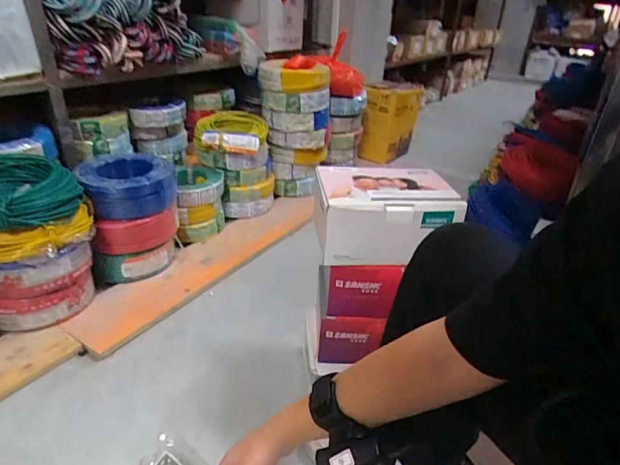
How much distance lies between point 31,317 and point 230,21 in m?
0.915

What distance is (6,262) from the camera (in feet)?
2.518

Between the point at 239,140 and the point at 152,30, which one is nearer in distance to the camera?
the point at 152,30

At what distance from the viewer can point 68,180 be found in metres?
0.884

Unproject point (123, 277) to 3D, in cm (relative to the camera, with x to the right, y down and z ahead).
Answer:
(-44.1, 10.7, 101.3)

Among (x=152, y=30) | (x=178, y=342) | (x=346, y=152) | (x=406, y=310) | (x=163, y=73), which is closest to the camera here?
(x=406, y=310)

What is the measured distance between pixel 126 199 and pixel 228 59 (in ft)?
1.845

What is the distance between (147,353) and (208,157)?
61.4 cm

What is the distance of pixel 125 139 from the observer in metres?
1.182

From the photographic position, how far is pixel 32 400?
0.751 metres

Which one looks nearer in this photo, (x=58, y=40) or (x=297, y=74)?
(x=58, y=40)

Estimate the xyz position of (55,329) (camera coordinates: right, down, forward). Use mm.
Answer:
(-509, 195, 860)

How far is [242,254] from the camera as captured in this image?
1.207 meters

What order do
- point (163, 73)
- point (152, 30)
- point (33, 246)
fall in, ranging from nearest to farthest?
point (33, 246) → point (152, 30) → point (163, 73)

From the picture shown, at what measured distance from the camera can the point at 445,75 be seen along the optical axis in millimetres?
2622

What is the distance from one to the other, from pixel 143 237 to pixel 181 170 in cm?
30.9

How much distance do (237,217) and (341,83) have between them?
0.550 m

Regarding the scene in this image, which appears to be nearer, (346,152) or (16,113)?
(16,113)

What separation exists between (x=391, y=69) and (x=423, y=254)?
191.1cm

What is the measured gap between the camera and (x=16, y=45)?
85.3 cm

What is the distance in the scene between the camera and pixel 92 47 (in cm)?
95.2

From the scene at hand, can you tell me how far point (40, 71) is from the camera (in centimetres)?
91.1

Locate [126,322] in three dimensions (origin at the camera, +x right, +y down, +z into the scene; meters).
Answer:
(-0.397, 0.196, 0.932)
